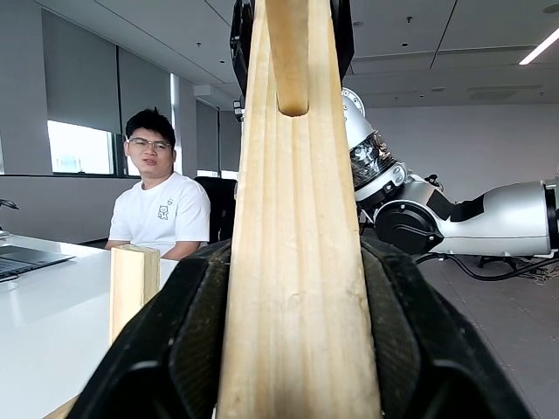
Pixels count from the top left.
Relative to the camera, the spot at x=251, y=150 sits at a depth of 9.3 centimetres.
The camera sees the spot at x=167, y=195 at a depth of 108.3 centimetres.
Of the spot at x=21, y=335 and the spot at x=297, y=50, the one farther from the camera is the spot at x=21, y=335.
The z-distance from the camera to the spot at x=123, y=223 is 109.7 centimetres.
The z-distance from the camera to the spot at x=307, y=296 is 7.1 centimetres.
The spot at x=210, y=340 sits 6.3 centimetres from the camera.
